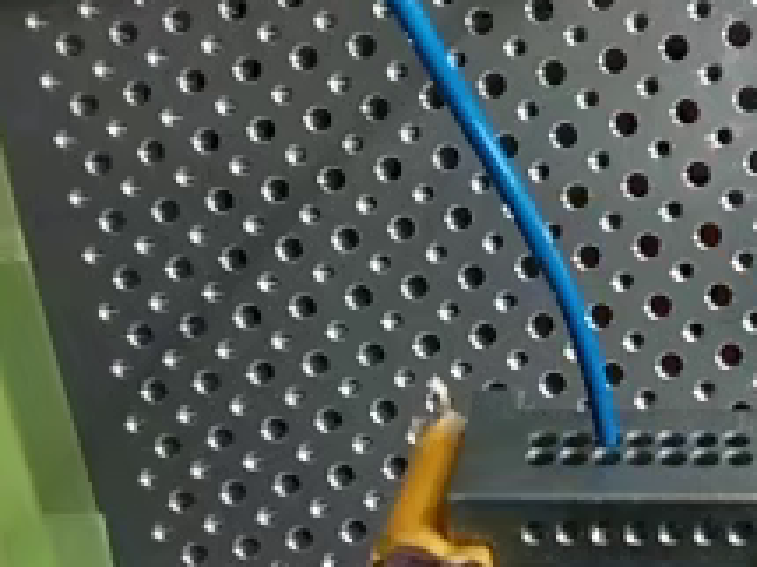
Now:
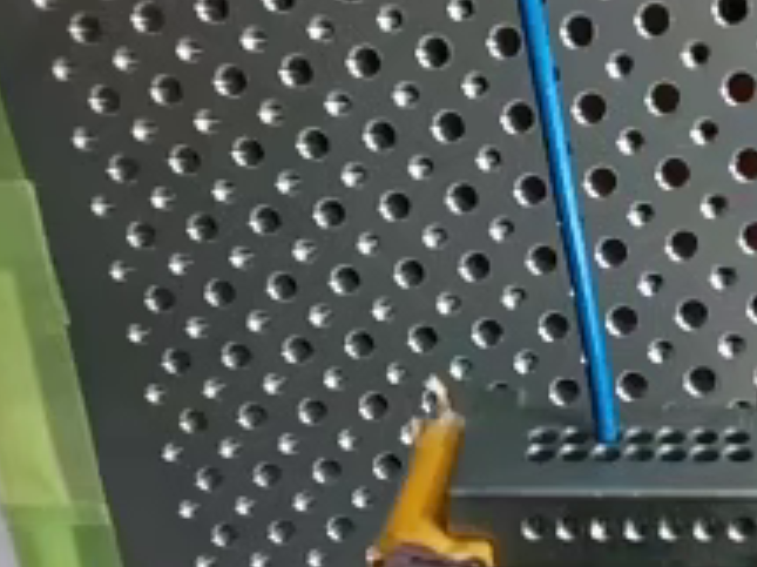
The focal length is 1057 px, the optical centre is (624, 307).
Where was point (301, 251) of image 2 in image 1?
[327, 562]
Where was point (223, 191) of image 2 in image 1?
[264, 515]
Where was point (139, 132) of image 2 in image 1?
[195, 469]
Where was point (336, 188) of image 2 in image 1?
[359, 510]
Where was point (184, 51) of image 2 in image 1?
[237, 405]
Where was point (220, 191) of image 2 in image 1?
[261, 515]
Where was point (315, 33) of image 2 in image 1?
[344, 390]
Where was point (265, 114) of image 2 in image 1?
[302, 453]
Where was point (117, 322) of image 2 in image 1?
out of view
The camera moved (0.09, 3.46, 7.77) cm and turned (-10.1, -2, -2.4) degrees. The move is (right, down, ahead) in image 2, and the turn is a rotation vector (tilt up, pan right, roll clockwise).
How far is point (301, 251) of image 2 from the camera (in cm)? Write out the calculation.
Match in image 1: (327, 562)
Lens distortion: small
With the camera's turn undone = (327, 562) rotated by (10.1, 2, 2.4) degrees = (367, 358)
Shift in y = 358 - 251 = 107 px
Pixels from centre = 358 - 307 = 51 px
Depth = (focal length × move down - pixels from centre × move ahead) / shift = (1057 × 3.46 - 51 × 7.77) / 107 = (3657.22 - 396.27) / 107 = 3260.95 / 107 = 30.5 cm
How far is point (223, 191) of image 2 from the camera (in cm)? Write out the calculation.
Match in image 1: (264, 515)
Lens distortion: small
With the camera's turn undone = (264, 515) rotated by (10.1, 2, 2.4) degrees = (306, 311)
Shift in y = 311 - 191 = 120 px
Pixels from centre = 311 - 307 = 4 px
Depth = (focal length × move down - pixels from centre × move ahead) / shift = (1057 × 3.46 - 4 × 7.77) / 120 = (3657.22 - 31.08) / 120 = 3626.14 / 120 = 30.2 cm
